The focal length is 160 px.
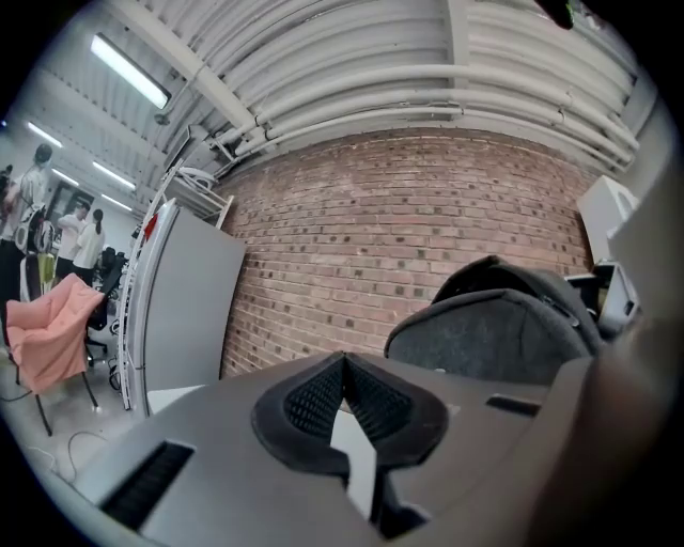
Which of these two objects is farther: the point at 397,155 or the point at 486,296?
the point at 397,155

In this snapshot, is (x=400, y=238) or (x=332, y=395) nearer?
(x=332, y=395)

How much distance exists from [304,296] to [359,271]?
319 mm

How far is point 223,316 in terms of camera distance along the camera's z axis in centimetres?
89.0

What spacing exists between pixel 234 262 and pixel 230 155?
139.5cm

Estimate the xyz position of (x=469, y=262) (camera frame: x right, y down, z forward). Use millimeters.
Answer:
(558, -49, 596)

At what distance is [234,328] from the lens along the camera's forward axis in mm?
960

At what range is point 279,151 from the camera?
1.398m

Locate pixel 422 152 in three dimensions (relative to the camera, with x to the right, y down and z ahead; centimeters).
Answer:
(51.4, -77.1, 81.9)

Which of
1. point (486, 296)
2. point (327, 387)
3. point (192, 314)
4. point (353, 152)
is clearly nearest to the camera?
point (327, 387)

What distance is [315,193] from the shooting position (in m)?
1.009

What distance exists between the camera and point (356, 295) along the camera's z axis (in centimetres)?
73.7

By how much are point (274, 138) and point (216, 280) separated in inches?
50.94

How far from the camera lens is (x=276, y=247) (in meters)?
1.001

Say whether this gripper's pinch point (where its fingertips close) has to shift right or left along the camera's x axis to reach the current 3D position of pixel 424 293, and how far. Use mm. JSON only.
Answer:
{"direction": "right", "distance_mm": 343}

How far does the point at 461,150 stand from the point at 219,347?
6.611ft

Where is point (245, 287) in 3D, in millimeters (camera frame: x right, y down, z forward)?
(-661, 100, 1011)

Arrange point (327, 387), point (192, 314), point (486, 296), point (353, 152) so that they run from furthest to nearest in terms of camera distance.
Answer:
1. point (353, 152)
2. point (192, 314)
3. point (486, 296)
4. point (327, 387)

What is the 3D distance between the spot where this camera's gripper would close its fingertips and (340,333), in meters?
0.645

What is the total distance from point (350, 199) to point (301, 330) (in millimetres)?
780

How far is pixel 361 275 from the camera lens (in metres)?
0.754

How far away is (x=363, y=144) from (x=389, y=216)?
2.297 ft

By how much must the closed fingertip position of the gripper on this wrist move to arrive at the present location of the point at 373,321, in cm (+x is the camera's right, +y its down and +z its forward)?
(13.1, 15.5, 57.1)

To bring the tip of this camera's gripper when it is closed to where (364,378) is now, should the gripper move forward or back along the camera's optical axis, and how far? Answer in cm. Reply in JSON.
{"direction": "back", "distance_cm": 2.8}

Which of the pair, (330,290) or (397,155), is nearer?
(330,290)

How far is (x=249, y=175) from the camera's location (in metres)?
1.479

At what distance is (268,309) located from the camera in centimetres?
89.3
